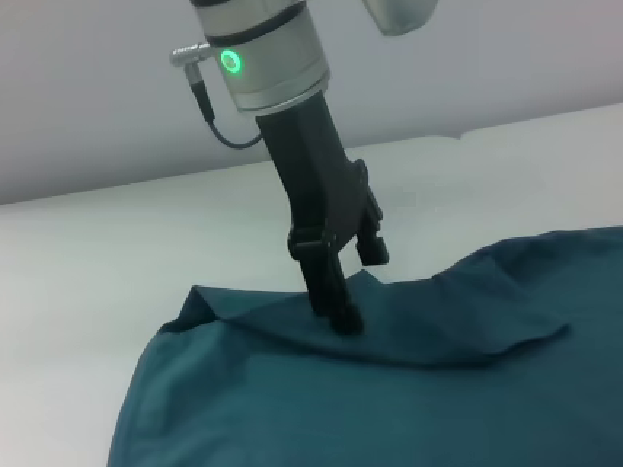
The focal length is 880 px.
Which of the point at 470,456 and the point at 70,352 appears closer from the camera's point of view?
the point at 470,456

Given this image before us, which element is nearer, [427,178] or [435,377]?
[435,377]

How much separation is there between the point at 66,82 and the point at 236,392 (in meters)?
0.392

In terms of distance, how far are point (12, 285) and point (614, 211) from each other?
46.8 centimetres

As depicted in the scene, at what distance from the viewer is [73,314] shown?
0.606m

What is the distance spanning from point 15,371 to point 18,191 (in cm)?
30.9

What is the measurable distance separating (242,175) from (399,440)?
41.4 centimetres

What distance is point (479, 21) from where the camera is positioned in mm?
877

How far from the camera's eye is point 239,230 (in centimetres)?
71.9

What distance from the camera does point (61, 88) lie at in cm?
77.8

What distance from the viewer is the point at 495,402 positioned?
1.624 ft

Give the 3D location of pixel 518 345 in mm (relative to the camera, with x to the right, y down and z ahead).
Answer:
(125, 68, 544)

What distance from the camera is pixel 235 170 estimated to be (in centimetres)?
84.7

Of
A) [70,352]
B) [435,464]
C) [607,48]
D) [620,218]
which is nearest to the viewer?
[435,464]

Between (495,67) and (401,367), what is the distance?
46.6 centimetres

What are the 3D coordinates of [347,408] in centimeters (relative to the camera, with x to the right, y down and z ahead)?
(2.0, 9.8, 49.5)

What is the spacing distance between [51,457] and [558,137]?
1.957ft

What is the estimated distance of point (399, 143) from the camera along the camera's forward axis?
2.917ft

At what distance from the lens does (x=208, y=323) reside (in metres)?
0.574

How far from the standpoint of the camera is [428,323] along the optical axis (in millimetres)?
568

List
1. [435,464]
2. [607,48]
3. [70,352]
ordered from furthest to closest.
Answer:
[607,48] > [70,352] > [435,464]

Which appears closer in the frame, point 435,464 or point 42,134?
point 435,464

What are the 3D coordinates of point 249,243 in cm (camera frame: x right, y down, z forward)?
(-4.9, 0.8, 69.5)
